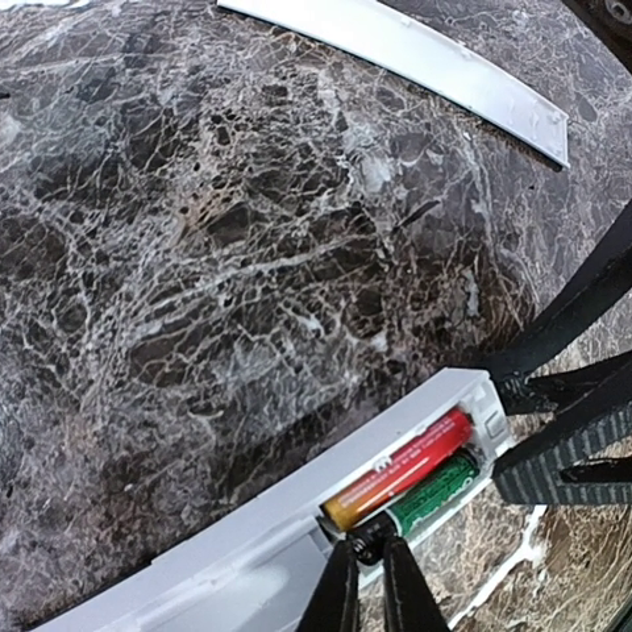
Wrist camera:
Turn the image upside down: which of the white strip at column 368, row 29 or the dark green battery at column 456, row 474 would now appear higher?
a. the dark green battery
b. the white strip
a

Suppose the image is mirrored across its vertical midline. Is the dark green battery at column 456, row 474 then right or left of centre?
a. left
b. right
a

If the image were displayed upside down on a monitor, which of the dark green battery at column 456, row 474 or the white strip would a viewer see further down the screen?
a. the dark green battery
b. the white strip
b

